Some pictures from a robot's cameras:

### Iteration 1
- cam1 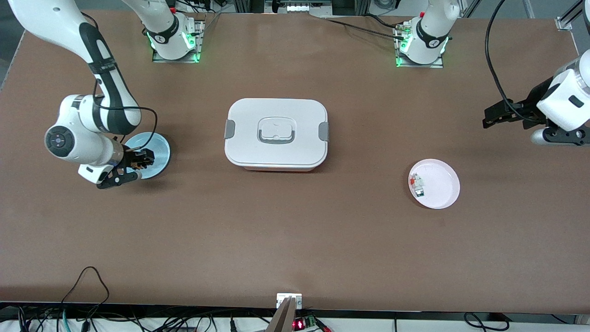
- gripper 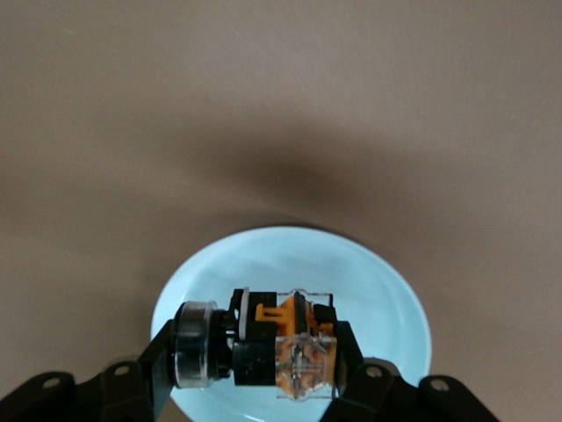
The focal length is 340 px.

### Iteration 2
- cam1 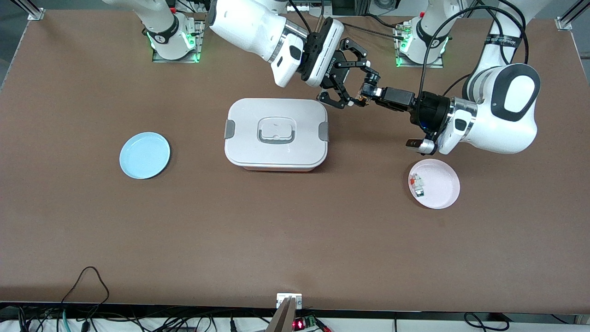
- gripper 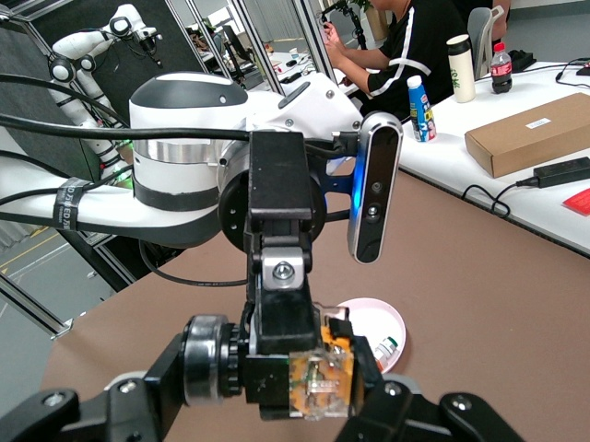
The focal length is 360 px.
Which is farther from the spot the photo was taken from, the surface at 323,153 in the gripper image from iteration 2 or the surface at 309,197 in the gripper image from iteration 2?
surface at 323,153 in the gripper image from iteration 2
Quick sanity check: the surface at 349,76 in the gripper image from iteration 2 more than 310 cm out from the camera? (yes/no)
no
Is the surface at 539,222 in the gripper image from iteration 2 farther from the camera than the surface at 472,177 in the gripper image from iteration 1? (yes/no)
yes
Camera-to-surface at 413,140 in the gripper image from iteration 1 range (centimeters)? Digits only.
19.5
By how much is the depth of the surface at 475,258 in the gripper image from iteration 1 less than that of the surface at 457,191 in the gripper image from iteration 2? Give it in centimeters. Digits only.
70.9
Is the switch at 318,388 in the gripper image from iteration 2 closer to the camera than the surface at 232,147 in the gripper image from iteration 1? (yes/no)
yes
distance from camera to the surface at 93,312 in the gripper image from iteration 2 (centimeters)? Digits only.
116.3
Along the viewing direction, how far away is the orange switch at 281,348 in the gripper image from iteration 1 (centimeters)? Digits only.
12.9
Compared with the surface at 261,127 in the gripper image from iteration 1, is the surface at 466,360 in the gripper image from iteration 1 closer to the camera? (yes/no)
no
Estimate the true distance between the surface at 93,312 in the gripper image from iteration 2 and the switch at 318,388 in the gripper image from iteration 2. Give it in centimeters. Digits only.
125.9
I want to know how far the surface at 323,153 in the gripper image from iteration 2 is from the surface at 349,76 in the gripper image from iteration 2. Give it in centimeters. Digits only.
161.3
